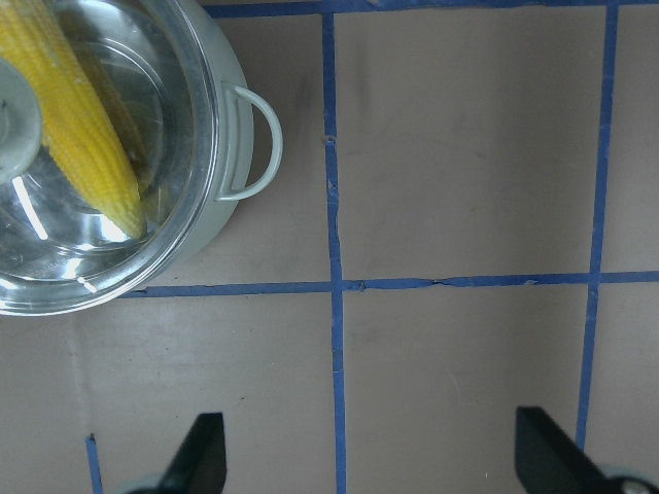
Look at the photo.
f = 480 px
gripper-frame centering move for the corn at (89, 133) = left 0.176 m; up 0.116 m
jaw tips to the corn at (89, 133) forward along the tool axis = 0.175 m
